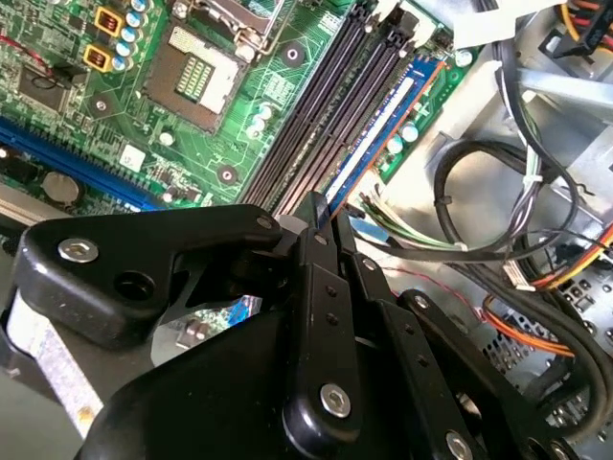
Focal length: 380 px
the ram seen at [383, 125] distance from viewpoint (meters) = 0.141
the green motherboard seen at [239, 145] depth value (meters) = 0.212
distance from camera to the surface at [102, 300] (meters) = 0.062
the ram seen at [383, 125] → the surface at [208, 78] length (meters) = 0.103
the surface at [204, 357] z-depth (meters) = 0.066
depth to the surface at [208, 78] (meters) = 0.195
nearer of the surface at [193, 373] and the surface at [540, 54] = surface at [193, 373]
